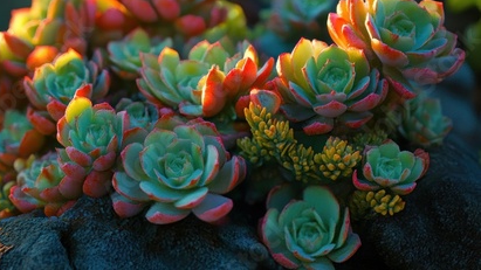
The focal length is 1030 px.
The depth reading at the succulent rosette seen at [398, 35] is 0.559 metres.
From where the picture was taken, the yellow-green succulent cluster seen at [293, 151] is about 0.565 metres away.
